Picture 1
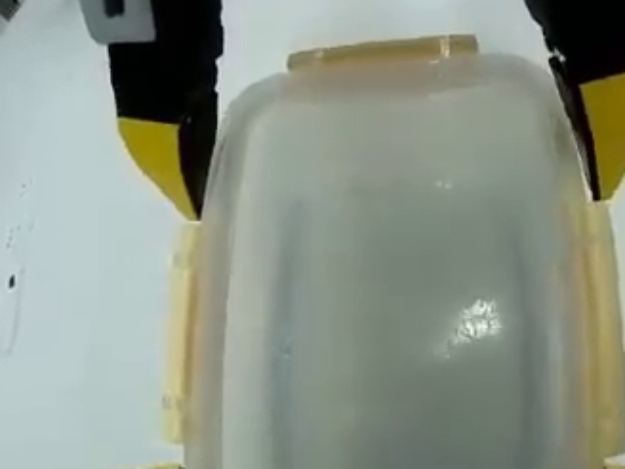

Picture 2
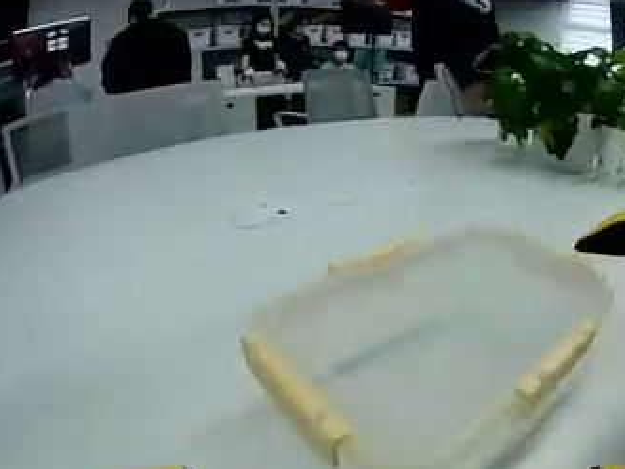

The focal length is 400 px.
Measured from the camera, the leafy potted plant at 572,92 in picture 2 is 0.571 m away.
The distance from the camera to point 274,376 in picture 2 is 0.134 m.
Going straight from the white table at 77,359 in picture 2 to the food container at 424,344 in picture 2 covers 0.253 m.
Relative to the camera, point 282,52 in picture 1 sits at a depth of 0.238 m.
